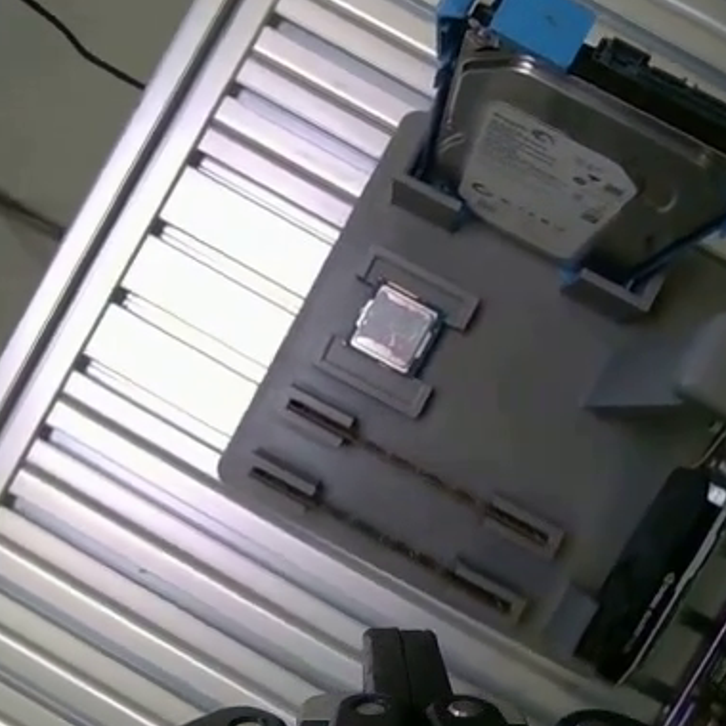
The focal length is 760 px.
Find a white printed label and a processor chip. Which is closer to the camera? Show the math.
White printed label: at (543, 188), depth ≈ 29.0 cm
Processor chip: at (394, 331), depth ≈ 35.5 cm
Comparison: 29.0 < 35.5
Closer: white printed label
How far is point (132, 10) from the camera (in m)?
1.21
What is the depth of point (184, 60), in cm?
37.4
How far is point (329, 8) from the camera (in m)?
0.37
